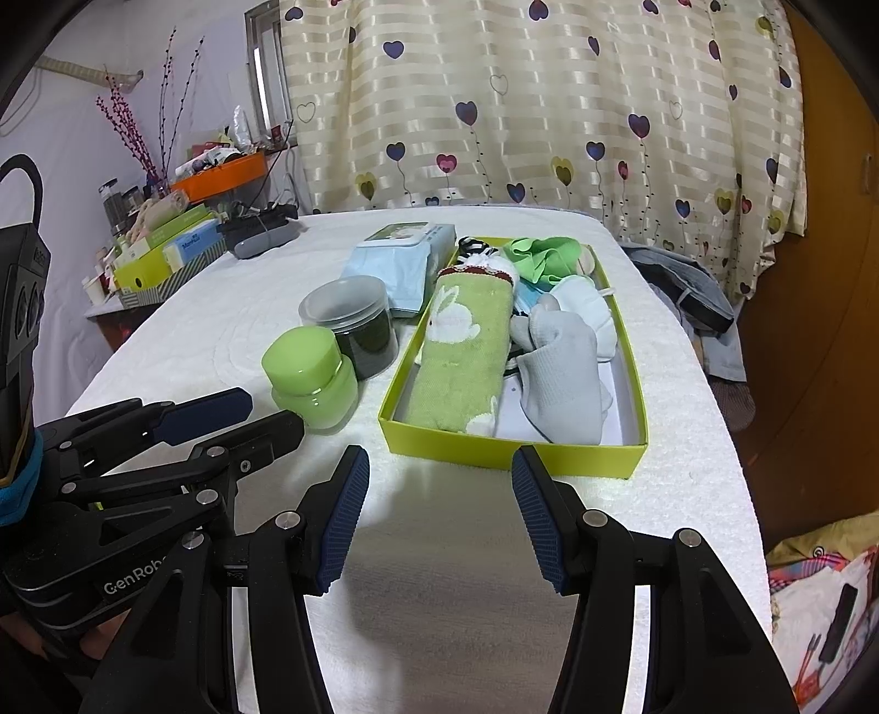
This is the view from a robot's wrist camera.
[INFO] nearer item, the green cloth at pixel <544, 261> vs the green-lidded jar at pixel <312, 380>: The green-lidded jar
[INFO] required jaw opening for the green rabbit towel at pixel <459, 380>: 2 inches
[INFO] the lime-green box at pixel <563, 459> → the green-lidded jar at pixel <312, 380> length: 6 inches
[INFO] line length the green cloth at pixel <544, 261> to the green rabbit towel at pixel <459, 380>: 6 inches
